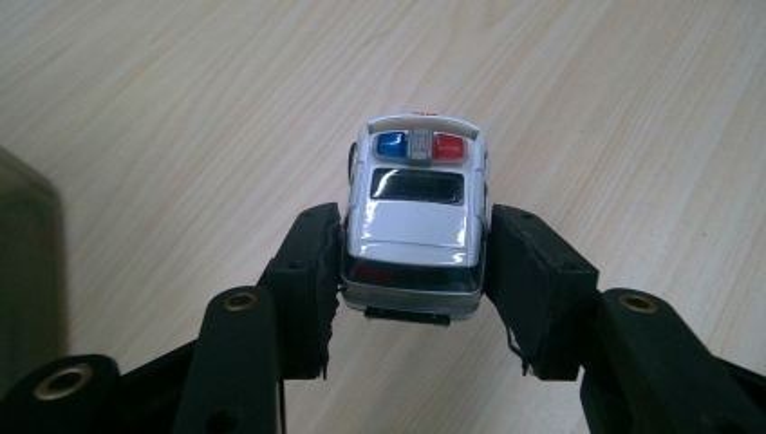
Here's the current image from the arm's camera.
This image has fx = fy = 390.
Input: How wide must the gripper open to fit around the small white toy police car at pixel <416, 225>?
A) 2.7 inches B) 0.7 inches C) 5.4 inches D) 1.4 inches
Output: D)
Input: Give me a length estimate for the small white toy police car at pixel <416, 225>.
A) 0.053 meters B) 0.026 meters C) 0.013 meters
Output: A)
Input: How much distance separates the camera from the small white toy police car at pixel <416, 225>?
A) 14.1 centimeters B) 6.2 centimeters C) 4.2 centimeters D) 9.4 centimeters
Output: D)
